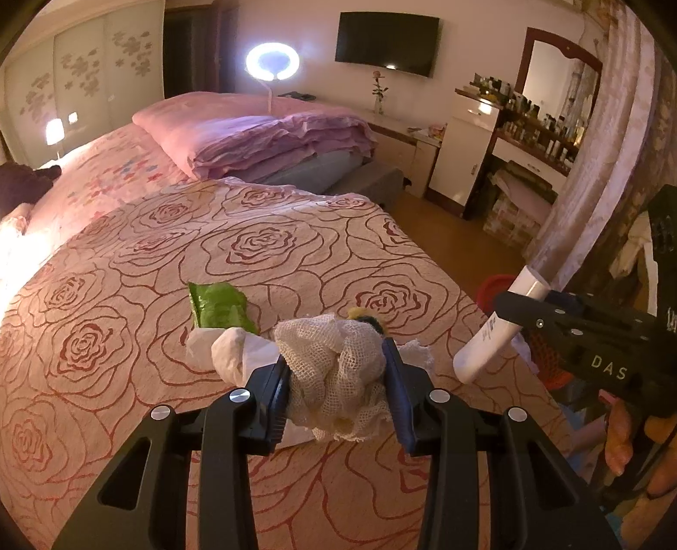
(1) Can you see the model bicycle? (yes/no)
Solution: No.
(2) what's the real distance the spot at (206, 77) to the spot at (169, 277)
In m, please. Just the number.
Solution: 3.935
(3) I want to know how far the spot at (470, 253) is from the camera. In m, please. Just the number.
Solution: 1.360
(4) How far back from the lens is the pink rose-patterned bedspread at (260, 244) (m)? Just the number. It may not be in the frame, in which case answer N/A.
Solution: 0.291
